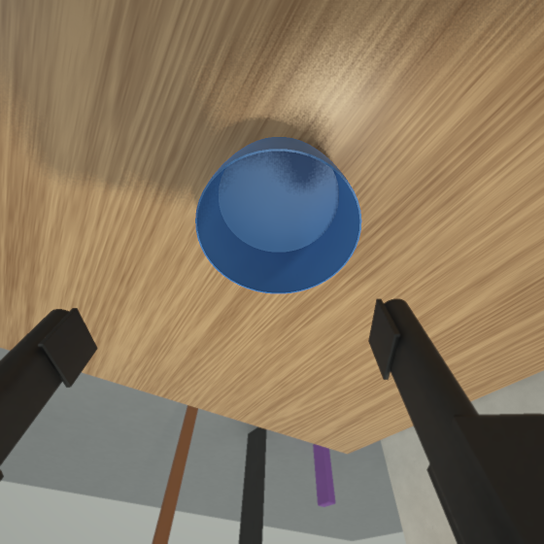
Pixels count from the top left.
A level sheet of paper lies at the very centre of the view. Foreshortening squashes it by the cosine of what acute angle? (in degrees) 39
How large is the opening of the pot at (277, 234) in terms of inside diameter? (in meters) 0.10
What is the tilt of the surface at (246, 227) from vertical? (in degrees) 90
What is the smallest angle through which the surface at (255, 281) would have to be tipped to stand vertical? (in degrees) 4
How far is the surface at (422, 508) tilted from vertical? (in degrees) 0
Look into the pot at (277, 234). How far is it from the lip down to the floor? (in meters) 0.04
